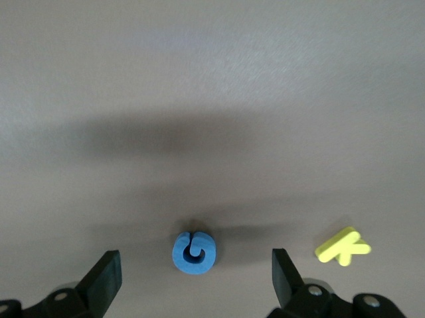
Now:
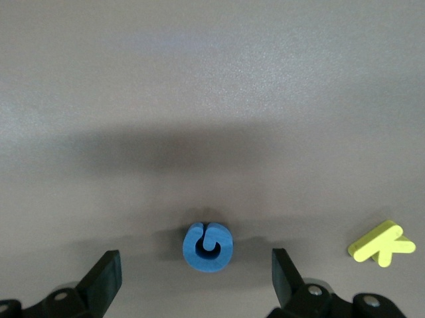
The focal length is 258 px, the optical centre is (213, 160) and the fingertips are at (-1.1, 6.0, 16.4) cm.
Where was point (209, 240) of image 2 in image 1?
[195, 247]
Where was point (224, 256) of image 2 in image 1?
[208, 261]
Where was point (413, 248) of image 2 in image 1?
[368, 250]
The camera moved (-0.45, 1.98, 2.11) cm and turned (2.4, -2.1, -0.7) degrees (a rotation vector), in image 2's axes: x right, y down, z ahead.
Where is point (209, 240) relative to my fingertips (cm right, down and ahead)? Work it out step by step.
In image 1: (195, 247)
Lens distortion: small
With the camera's turn undone = (195, 247) rotated by (-2.4, 2.1, 0.7) degrees = (203, 259)
Parallax in y = 259 - 240 = 19 px
Pixels from centre = 259 - 160 = 99 px
Depth = (focal length * move down - pixels from centre * move ahead) / parallax = (258 * 1.98 - 99 * 2.11) / 19 = (510.84 - 208.89) / 19 = 301.95 / 19 = 15.9 cm
Right of the camera = (x - centre x) * depth / focal length = (209 - 213) * 15.9 / 258 = -0.2 cm
Down from the camera = (y - centre y) * depth / focal length = (240 - 160) * 15.9 / 258 = 4.9 cm
Offset = (right, down, depth) - fingertips = (-0.2, 4.9, 15.9) - (-1.1, 6.0, 16.4) = (0.9, -1.1, -0.5) cm
Between the fingers? maybe
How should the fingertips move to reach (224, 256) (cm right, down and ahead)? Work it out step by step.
In image 1: (208, 261)
Lens distortion: small
With the camera's turn undone = (208, 261) rotated by (-2.4, 2.1, 0.7) degrees = (216, 274)
Parallax in y = 274 - 256 = 18 px
Pixels from centre = 274 - 160 = 114 px
Depth = (focal length * move down - pixels from centre * move ahead) / parallax = (258 * 1.98 - 114 * 2.11) / 18 = (510.84 - 240.54) / 18 = 270.3 / 18 = 15.0 cm
Right of the camera = (x - centre x) * depth / focal length = (224 - 213) * 15.0 / 258 = 0.6 cm
Down from the camera = (y - centre y) * depth / focal length = (256 - 160) * 15.0 / 258 = 5.6 cm
Offset = (right, down, depth) - fingertips = (0.6, 5.6, 15.0) - (-1.1, 6.0, 16.4) = (1.7, -0.4, -1.4) cm
Between the fingers? yes
